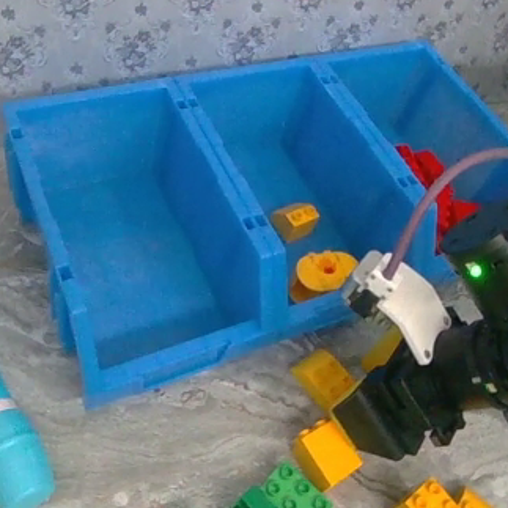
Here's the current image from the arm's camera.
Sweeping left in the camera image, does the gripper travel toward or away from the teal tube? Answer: toward
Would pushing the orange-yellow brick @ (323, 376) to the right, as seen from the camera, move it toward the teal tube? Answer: no
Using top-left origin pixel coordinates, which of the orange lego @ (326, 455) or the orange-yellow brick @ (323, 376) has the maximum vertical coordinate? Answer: the orange lego
